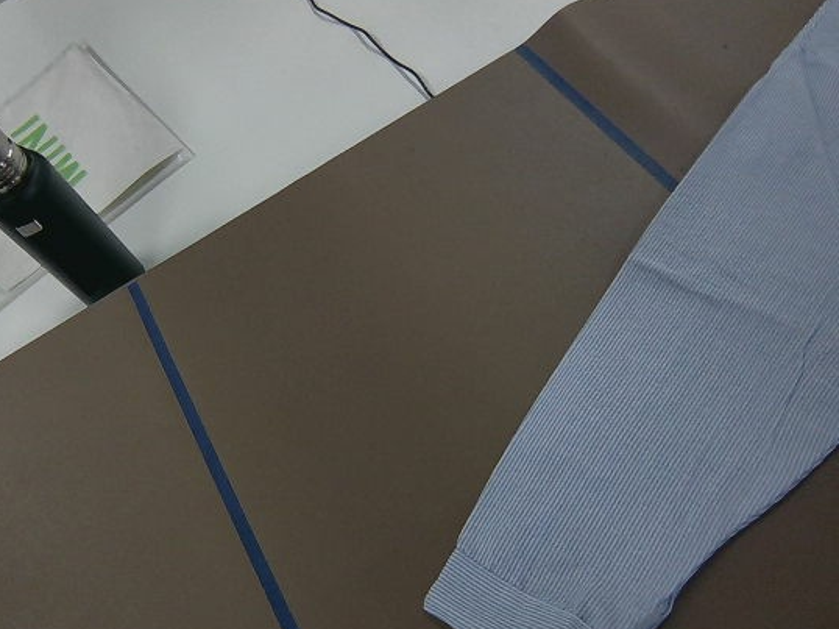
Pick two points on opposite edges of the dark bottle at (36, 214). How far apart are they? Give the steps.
Physical size ≈ 6.8 cm
Opposite edges: (13, 238), (67, 184)
Size in the image = sqrt((67 - 13)^2 + (238 - 184)^2) = 76 px
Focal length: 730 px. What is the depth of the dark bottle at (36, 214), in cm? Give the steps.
Depth = focal length * physical size / size in the image = 730 * 6.8 / 76 = 65.3 cm
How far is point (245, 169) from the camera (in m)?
0.81
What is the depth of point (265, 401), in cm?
55.1
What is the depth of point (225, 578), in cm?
50.0
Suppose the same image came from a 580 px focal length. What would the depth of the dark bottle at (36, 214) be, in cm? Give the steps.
Depth = focal length * physical size / size in the image = 580 * 6.8 / 76 = 51.9 cm
